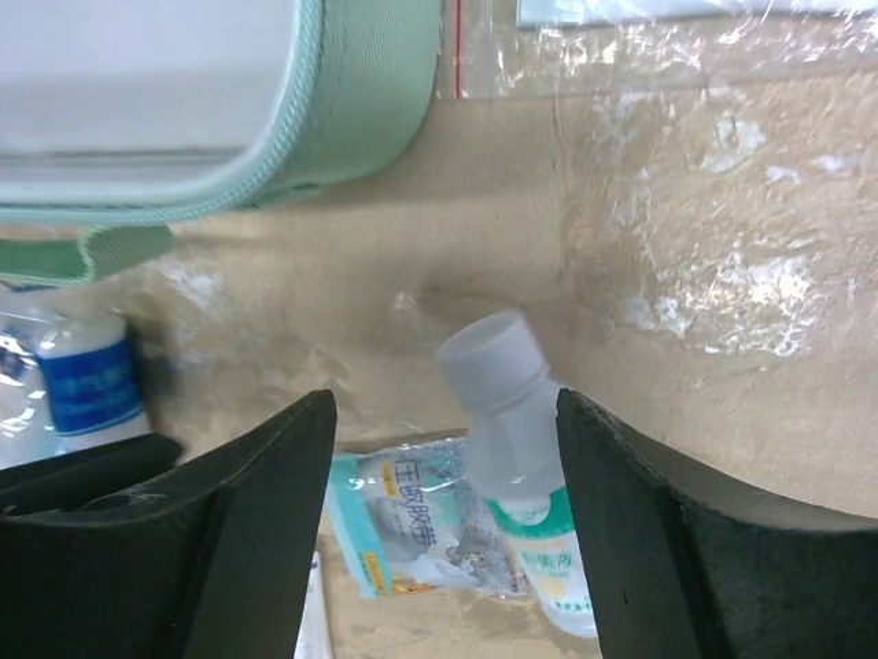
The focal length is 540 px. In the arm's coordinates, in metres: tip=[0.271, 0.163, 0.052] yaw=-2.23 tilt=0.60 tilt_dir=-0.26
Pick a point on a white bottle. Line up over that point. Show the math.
White bottle: at (84, 356)
Spot straight below the gripper: (457, 382)
Gap right in the image ≈ -0.142 m
Gap up in the image ≈ -0.005 m, ignoring height (the point only appears above the landing spot because of the viewpoint)
Image right, in the arm's axes = (cos(yaw), sin(yaw)) = (cos(-2.23), sin(-2.23)) = (-0.612, -0.790)
Image up, in the arm's axes = (-sin(yaw), cos(yaw)) = (0.790, -0.612)
Move = gap right × image right + gap up × image up = -0.142 × (-0.612, -0.790) + (-0.005) × (0.790, -0.612) = (0.083, 0.115) m
Target = tip + move = (0.271, 0.163) + (0.083, 0.115) = (0.354, 0.278) m
Distance to move = √(0.083² + 0.115²) = 0.142 m
Lined up before the move (within 0.02 m)? 0.142 ≥ 0.02, so no
